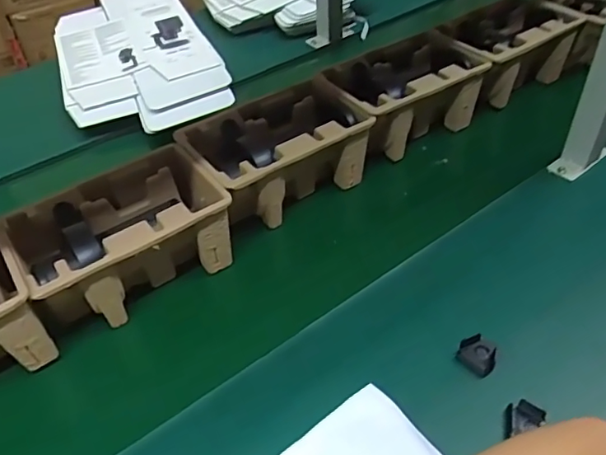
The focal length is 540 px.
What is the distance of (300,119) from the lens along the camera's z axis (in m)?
0.74

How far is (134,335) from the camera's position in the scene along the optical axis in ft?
2.14

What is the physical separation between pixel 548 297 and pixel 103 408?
2.053 feet

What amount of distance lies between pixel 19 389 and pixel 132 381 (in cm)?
12.1

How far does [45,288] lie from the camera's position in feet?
1.69

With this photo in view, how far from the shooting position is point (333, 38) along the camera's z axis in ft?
3.54

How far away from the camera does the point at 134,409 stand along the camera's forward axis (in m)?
0.65

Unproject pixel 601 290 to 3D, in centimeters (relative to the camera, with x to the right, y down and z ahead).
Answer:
(39.0, 8.2, 70.7)

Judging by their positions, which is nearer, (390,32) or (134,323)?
(134,323)

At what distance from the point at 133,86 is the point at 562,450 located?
32.98 inches

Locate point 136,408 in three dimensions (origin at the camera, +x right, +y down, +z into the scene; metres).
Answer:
(-0.201, 0.218, 0.653)

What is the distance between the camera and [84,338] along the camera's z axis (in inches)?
24.78

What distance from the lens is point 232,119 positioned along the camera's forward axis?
0.72 meters

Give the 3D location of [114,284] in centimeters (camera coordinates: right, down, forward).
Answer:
(-19.9, 6.0, 57.0)

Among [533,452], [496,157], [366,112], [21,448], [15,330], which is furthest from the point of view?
[496,157]

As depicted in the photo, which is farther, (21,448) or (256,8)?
(256,8)

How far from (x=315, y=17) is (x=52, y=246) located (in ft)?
2.34

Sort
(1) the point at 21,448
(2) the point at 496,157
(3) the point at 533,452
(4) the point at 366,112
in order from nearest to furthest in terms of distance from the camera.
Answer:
(3) the point at 533,452, (1) the point at 21,448, (4) the point at 366,112, (2) the point at 496,157

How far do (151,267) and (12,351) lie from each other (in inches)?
6.49

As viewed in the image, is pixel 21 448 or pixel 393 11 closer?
pixel 21 448

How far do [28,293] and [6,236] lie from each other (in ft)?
0.33

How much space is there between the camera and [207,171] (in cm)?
62.6

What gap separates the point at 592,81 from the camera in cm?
68.9
